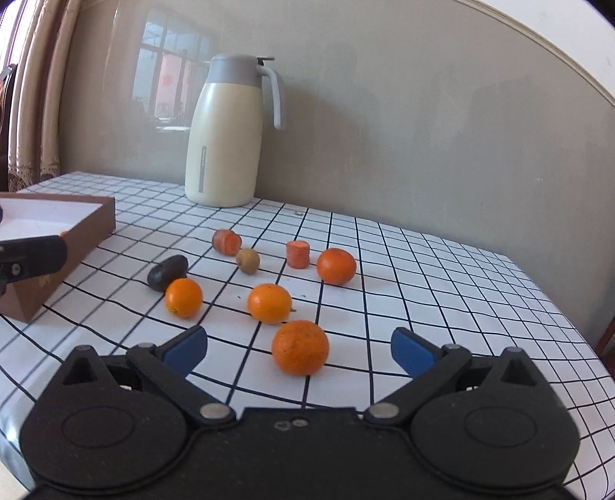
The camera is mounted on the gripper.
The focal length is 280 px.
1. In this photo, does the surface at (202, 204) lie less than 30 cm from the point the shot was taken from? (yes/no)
No.
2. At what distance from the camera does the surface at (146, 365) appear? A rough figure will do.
7 cm.
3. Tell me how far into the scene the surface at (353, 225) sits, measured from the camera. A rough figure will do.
51 cm.
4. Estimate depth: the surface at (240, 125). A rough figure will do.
43 cm.
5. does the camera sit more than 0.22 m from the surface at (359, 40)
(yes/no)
Yes.
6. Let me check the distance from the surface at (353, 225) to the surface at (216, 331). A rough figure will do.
36 cm.
